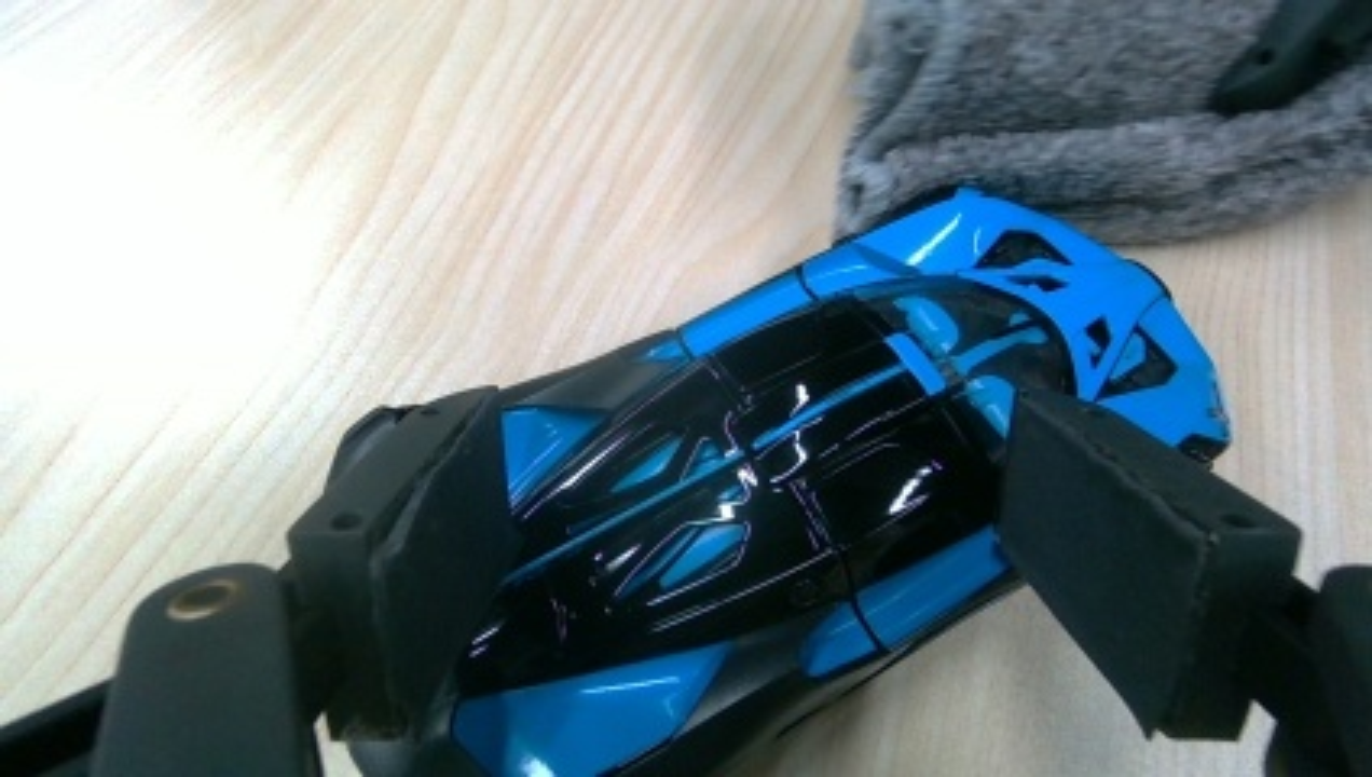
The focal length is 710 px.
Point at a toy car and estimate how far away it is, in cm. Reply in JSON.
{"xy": [755, 461], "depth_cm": 9.1}
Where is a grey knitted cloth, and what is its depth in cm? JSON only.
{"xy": [1037, 98], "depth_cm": 14.4}
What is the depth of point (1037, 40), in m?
0.138
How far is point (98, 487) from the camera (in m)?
0.139
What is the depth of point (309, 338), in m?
0.155
